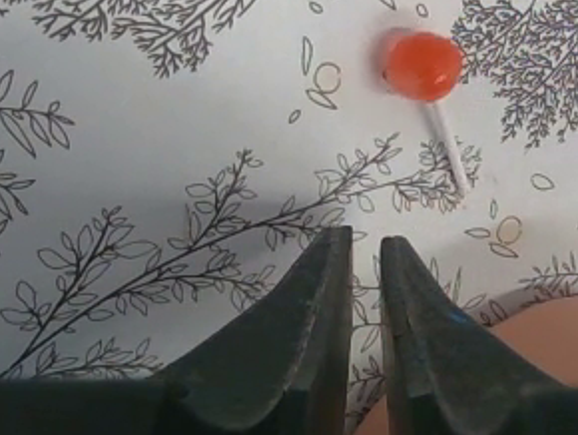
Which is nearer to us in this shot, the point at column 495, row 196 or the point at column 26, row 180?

point at column 26, row 180

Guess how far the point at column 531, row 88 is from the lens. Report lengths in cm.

17.3

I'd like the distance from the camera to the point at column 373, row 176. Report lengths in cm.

16.3

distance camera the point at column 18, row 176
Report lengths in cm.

13.4

